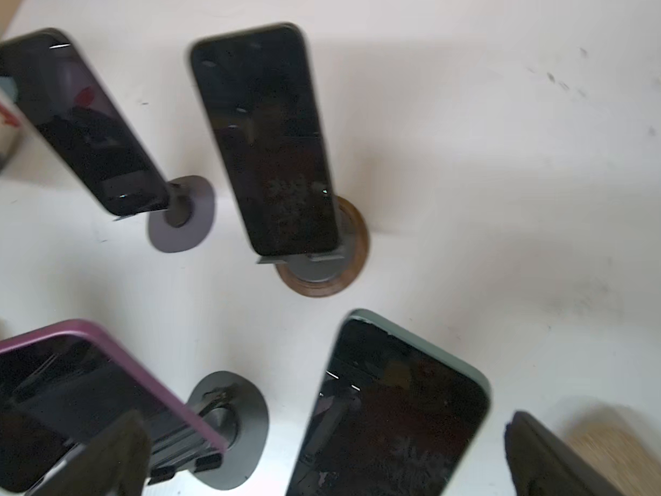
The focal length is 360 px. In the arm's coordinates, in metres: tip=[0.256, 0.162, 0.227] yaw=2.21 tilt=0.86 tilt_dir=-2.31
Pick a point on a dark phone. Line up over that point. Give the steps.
Dark phone: at (402, 406)
Spot straight below the gripper: (362, 408)
Offset right in the image ≈ 0.018 m
Offset up in the image ≈ 0.001 m
Image right, in the arm's axes = (cos(yaw), sin(yaw)) = (cos(2.21), sin(2.21)) = (-0.597, 0.803)
Image up, in the arm's axes = (-sin(yaw), cos(yaw)) = (-0.803, -0.597)
Move = offset right * image right + offset up * image up = 0.018 * (-0.597, 0.803) + 0.001 * (-0.803, -0.597) = (-0.012, 0.014) m
New position = tip + move = (0.256, 0.162) + (-0.012, 0.014) = (0.244, 0.176) m
Distance to move = sqrt((-0.012)^2 + 0.014^2) = 0.018 m
Already lined up (within 0.02 m)? 0.018 < 0.02, so yes
